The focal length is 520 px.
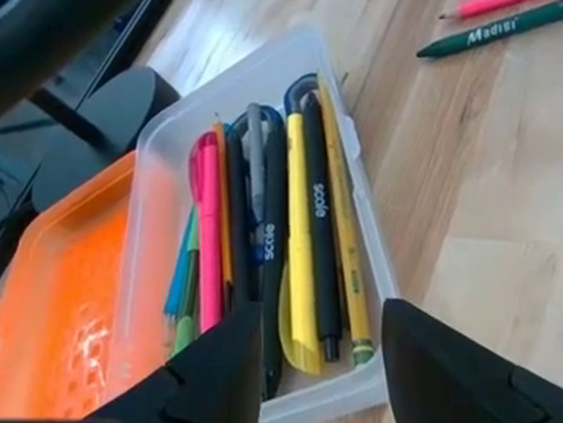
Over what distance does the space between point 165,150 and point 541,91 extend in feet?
0.72

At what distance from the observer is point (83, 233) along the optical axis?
0.39 m

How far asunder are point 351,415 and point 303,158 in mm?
123

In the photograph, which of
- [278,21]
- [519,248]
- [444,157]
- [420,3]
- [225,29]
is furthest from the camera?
[225,29]

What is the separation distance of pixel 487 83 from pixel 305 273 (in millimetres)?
123

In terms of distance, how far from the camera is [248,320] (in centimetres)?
9.3

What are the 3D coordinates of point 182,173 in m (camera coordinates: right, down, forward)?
(-0.065, -0.025, 0.342)

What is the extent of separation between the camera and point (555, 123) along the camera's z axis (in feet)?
0.69

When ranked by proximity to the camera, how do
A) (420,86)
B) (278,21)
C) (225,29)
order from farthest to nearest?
(225,29), (278,21), (420,86)

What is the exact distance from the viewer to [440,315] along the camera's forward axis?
7.60 inches

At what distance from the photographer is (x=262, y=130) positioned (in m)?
0.29

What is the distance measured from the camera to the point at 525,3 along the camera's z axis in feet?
0.84

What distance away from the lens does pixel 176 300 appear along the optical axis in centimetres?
25.9

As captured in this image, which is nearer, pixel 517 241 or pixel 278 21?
pixel 517 241

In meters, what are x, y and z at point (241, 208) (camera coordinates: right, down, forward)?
(-0.020, -0.001, 0.264)

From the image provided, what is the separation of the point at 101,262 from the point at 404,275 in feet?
0.75

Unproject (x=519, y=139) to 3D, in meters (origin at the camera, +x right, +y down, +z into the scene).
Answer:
(0.099, -0.030, 0.217)

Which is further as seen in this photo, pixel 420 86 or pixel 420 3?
pixel 420 3

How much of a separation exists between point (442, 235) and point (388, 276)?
0.04 m

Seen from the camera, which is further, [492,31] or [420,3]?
[420,3]

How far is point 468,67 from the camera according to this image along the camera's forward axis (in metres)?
0.26

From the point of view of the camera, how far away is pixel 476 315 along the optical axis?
0.608 ft

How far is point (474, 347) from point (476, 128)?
17.2 centimetres
